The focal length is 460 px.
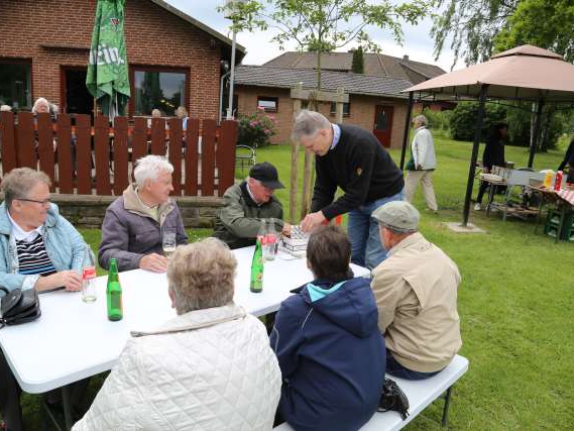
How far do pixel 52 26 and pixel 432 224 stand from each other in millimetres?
11305

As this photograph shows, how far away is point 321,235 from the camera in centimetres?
201

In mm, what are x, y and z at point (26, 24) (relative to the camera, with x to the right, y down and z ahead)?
(-7036, -5154, 12236)

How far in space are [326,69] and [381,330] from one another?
33.1m

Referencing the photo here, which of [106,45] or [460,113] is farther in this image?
[460,113]

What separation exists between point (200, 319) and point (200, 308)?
0.31 feet

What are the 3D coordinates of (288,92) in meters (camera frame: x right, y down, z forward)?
(0.05, -5.66, 21.00)

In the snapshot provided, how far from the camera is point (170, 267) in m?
1.55

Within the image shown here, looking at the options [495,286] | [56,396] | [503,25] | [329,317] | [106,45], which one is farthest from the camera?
[503,25]

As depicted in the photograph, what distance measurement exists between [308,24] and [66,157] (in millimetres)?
3558

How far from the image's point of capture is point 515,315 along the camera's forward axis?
4427mm

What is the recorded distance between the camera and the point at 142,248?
3189 mm

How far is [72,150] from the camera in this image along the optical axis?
594cm

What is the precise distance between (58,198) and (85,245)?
3558 mm

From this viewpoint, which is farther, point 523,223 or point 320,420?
point 523,223

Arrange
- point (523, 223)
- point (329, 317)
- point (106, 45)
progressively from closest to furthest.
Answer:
point (329, 317) → point (106, 45) → point (523, 223)

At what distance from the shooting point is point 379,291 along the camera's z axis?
2.25m

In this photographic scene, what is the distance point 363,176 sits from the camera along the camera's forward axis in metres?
3.52

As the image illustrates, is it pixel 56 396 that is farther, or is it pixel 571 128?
pixel 571 128

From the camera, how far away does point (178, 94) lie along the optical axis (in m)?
13.6

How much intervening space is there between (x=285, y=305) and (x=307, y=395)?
1.25 feet

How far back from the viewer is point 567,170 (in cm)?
914

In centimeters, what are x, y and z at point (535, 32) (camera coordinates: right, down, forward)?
(658, -484, 1220)
